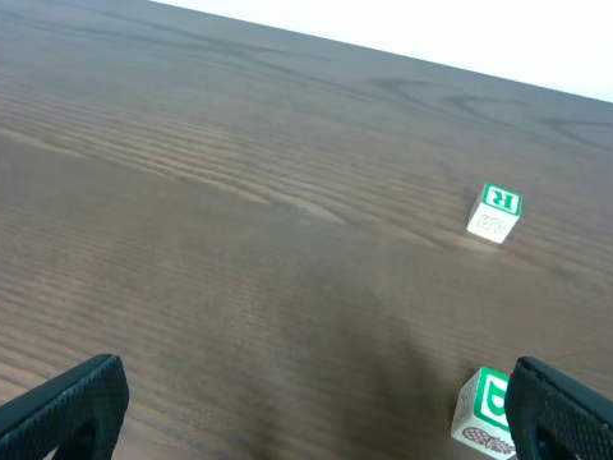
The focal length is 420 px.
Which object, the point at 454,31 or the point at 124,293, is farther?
the point at 454,31

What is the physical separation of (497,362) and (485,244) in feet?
0.336

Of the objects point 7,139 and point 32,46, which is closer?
point 7,139

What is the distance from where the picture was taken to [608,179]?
1.343ft

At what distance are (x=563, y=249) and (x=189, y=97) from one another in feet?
1.218

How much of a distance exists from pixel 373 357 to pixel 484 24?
19.05 inches

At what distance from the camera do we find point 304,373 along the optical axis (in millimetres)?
234

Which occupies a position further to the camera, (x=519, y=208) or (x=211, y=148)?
(x=211, y=148)

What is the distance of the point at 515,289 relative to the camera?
296 millimetres

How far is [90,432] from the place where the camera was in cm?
8.3

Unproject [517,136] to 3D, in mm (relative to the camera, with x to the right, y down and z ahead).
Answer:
(232, -103, 449)

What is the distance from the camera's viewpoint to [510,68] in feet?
1.822

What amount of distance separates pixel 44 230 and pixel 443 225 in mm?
294

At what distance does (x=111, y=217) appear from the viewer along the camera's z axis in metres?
0.299

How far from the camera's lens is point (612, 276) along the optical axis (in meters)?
0.315

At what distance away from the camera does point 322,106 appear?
0.441 metres

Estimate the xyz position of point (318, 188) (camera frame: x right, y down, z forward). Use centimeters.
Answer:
(1.0, -3.5, 34.8)

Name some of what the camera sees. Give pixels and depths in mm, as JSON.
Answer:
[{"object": "green block", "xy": [484, 412], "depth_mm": 199}]
